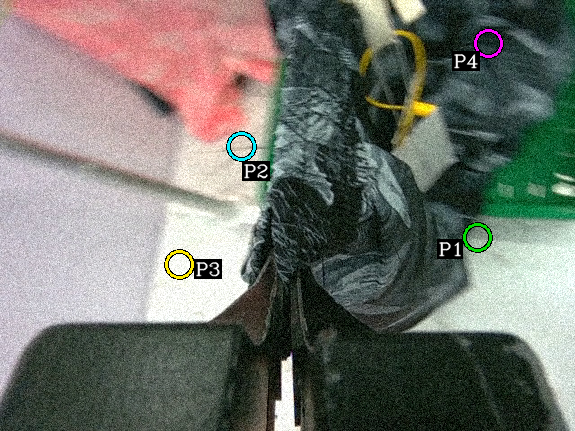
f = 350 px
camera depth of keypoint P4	349 millimetres
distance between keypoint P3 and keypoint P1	510 millimetres
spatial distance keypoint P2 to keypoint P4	395 millimetres
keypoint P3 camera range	666 millimetres
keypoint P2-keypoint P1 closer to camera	keypoint P1
